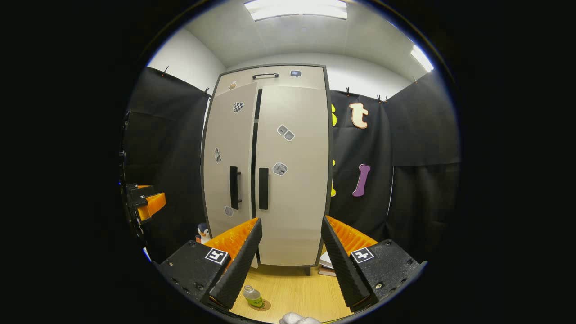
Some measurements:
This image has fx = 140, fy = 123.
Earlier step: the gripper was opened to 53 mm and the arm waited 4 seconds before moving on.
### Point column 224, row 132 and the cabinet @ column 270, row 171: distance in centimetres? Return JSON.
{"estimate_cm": 25.7}

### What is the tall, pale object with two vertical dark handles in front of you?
A two-door cabinet

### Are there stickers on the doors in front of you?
Yes, there are several.

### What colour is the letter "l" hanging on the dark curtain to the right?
Purple

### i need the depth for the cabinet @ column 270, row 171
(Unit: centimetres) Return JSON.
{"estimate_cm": 45.0}

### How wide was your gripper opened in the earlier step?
53 mm

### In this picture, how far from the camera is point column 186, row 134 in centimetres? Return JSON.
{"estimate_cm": 92.5}

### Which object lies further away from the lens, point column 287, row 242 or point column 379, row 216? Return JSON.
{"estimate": "point column 379, row 216"}

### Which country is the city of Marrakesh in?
Morocco

